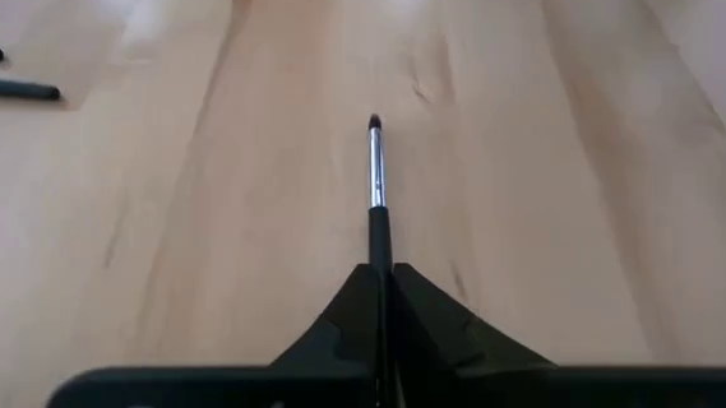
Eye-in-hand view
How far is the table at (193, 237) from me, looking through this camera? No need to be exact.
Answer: That's 4 in.
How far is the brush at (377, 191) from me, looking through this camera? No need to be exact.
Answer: That's 4 in.
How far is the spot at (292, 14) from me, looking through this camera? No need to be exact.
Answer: That's 6 in.
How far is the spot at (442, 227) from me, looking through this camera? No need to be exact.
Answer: That's 4 in.
